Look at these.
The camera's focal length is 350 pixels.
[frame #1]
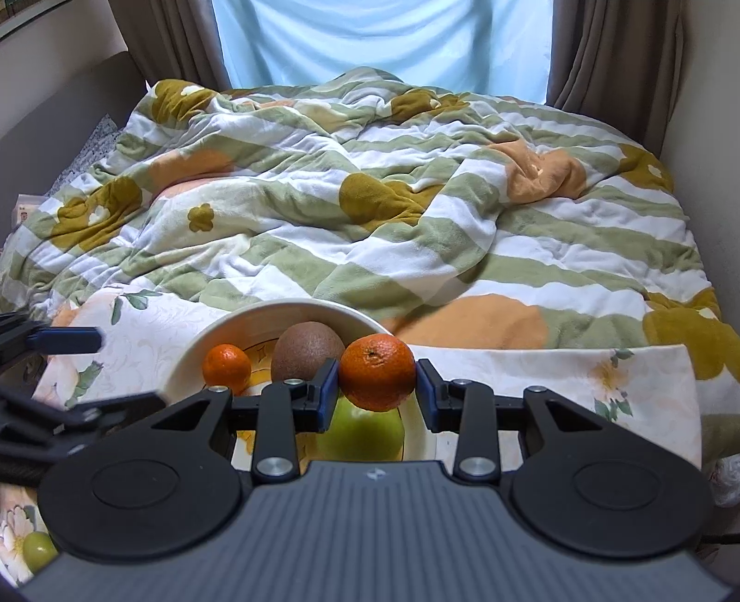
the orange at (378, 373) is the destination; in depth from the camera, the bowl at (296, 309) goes closer
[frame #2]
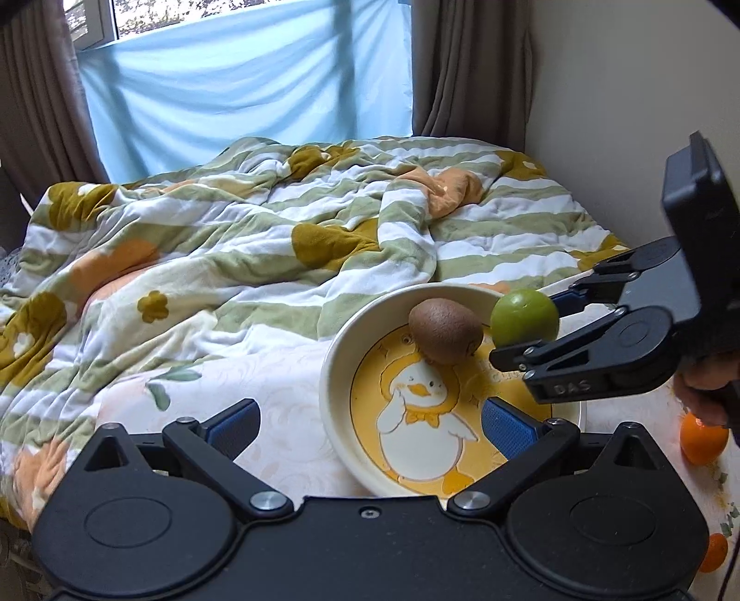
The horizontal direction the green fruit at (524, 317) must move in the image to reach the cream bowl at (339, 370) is left.
